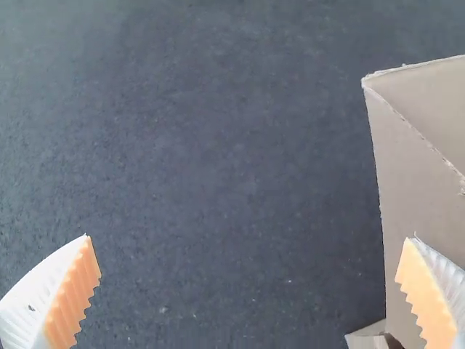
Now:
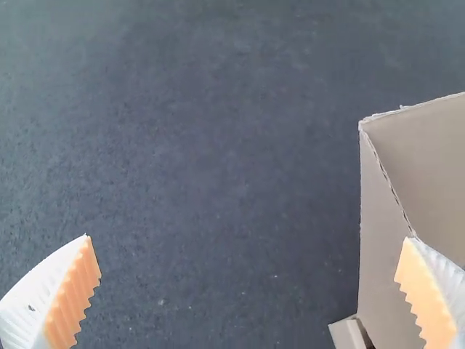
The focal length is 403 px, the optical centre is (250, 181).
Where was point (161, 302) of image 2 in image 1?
[163, 309]
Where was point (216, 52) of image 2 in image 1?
[221, 38]
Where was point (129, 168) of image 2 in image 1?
[127, 162]
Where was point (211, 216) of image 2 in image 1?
[217, 215]
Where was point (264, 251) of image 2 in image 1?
[277, 254]
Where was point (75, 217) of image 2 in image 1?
[69, 217]
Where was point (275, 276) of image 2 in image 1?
[289, 281]
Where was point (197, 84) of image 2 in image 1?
[202, 72]
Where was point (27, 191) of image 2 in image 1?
[18, 188]
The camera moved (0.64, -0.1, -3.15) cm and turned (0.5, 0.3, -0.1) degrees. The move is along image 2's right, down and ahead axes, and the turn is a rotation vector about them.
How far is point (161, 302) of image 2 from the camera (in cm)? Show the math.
Same point in image 1: (163, 309)
Lens distortion: too large to triangulate
Depth by eye: about 30.5 cm
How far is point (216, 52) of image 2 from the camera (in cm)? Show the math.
Same point in image 1: (221, 38)
Lens distortion: too large to triangulate
Depth by eye: about 41.2 cm
